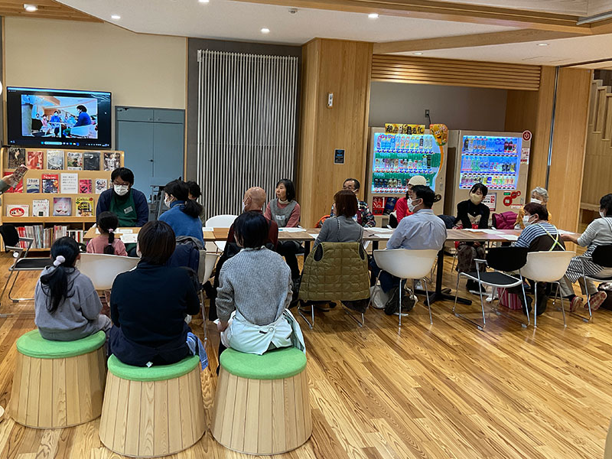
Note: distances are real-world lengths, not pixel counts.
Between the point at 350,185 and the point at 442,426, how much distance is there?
11.3 ft

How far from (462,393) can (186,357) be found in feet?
6.35

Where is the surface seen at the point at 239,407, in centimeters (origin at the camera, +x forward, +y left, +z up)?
(295, 34, -91)

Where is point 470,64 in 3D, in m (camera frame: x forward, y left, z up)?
(8.43, -2.38, 2.40)

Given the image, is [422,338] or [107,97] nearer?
[422,338]

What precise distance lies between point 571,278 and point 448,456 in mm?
3494

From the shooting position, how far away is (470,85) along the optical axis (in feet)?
27.8

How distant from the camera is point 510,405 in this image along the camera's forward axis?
3.73 m

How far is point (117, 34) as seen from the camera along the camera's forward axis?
7649 mm

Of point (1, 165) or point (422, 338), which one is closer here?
point (422, 338)

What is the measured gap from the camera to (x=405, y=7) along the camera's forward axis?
18.0 feet

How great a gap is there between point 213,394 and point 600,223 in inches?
162

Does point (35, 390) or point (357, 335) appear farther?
point (357, 335)

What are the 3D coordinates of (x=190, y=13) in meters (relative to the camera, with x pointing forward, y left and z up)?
(6.30, 1.27, 2.37)

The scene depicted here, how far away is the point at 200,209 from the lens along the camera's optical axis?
4.69 metres

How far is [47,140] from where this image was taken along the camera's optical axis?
7478 millimetres

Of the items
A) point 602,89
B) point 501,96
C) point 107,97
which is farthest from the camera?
point 602,89

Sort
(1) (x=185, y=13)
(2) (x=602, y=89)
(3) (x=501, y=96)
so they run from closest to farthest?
1. (1) (x=185, y=13)
2. (3) (x=501, y=96)
3. (2) (x=602, y=89)

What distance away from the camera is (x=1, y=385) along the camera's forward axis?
12.0ft

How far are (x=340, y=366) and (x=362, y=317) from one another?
1.10 m

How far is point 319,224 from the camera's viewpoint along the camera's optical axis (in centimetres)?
645

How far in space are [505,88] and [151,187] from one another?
5.42m

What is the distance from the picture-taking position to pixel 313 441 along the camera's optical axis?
3159mm
